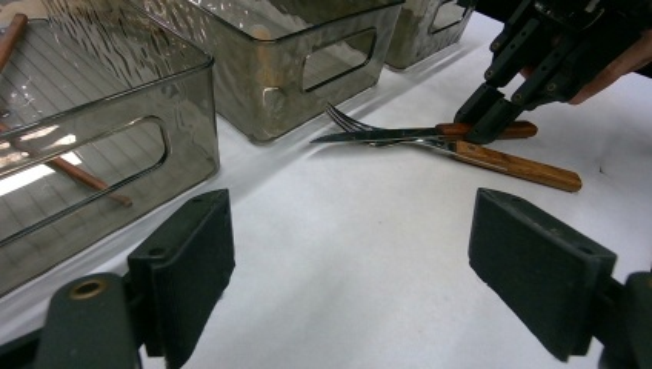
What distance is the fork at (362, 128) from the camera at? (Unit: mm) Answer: 259
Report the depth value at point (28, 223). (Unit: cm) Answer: 16.6
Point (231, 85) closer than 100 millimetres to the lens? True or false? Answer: false
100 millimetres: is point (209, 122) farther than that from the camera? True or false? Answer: true
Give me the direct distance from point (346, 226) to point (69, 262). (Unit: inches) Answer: 5.6
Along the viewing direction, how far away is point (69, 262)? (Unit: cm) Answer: 15.9
